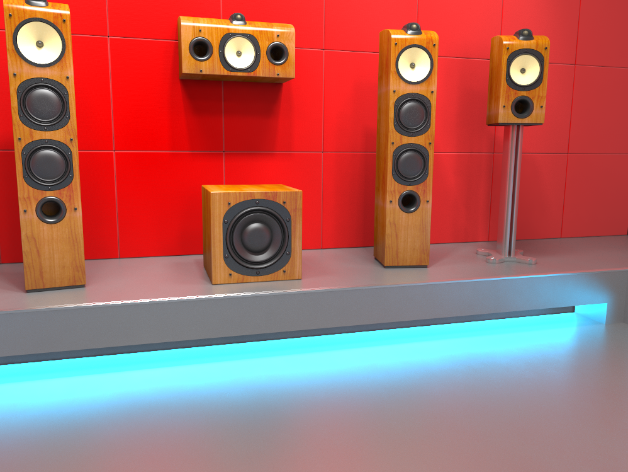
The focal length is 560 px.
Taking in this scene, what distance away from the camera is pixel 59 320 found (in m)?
1.85

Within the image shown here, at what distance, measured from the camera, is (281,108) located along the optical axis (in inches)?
108

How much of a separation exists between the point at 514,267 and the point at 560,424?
101cm

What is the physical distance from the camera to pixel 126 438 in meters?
1.51

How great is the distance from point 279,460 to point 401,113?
59.7 inches

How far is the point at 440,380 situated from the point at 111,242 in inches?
63.8

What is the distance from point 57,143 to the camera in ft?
6.53

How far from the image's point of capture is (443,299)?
2257 millimetres

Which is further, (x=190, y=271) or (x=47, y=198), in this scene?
(x=190, y=271)

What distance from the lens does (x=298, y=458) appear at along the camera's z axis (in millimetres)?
1423

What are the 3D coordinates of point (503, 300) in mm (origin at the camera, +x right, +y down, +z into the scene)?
(797, 269, 2339)

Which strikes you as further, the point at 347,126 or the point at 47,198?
the point at 347,126

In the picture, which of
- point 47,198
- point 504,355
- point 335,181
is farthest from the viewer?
point 335,181

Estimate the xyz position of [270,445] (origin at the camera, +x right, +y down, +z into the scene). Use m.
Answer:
(-0.12, 0.56, 1.48)

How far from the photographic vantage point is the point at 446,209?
309 centimetres

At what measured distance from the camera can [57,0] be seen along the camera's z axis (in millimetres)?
2395

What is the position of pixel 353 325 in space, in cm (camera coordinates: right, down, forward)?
(17, 38, 238)

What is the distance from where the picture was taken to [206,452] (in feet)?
4.74

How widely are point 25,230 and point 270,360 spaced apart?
3.26 ft

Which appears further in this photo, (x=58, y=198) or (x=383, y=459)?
(x=58, y=198)

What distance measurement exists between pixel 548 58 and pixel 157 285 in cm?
193

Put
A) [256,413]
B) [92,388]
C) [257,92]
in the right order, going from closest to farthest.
[256,413]
[92,388]
[257,92]

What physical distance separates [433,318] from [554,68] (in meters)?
1.68
